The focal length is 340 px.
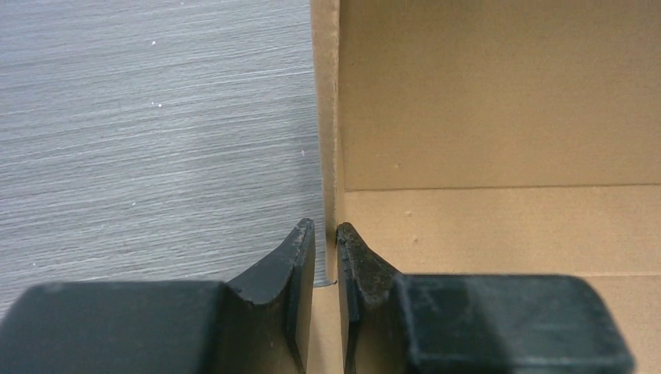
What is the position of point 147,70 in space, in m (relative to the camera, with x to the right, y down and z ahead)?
(-0.149, -0.097, 0.273)

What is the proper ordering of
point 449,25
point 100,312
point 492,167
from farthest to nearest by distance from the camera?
point 492,167 → point 449,25 → point 100,312

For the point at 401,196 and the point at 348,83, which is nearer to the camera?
the point at 348,83

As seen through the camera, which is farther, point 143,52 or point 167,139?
point 143,52

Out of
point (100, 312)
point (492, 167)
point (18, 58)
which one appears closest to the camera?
point (100, 312)

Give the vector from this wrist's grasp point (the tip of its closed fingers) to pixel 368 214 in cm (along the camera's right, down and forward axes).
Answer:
(2.6, -0.2, 6.2)

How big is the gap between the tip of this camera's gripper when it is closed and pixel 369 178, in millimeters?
67

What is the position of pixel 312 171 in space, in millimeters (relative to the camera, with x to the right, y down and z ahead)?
(-12, -12, 229)

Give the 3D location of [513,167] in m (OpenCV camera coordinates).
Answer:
(0.108, -0.013, 0.198)

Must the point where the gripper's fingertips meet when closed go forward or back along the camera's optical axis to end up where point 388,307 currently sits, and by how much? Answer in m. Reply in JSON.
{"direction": "back", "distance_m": 0.107}

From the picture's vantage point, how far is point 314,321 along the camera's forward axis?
18.7 centimetres

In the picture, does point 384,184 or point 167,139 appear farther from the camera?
point 167,139

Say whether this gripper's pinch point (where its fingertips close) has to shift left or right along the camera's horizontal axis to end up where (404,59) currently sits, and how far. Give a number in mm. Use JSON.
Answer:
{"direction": "right", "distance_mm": 33}

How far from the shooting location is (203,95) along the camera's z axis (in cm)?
26.1

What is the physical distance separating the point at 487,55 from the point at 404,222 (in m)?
0.106

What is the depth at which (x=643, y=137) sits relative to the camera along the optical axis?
0.579 feet

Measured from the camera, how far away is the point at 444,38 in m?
0.128

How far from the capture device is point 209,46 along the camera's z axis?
0.285 meters

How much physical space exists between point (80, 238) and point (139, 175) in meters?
0.052

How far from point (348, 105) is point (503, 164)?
10.5cm

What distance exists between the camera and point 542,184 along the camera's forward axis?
0.213m

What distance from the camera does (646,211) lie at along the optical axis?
0.686 feet

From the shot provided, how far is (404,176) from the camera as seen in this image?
0.204 metres

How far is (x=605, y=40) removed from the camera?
13.0 cm

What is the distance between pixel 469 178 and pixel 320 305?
0.118 m

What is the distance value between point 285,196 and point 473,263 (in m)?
0.122

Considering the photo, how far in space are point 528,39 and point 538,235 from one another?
12.4cm
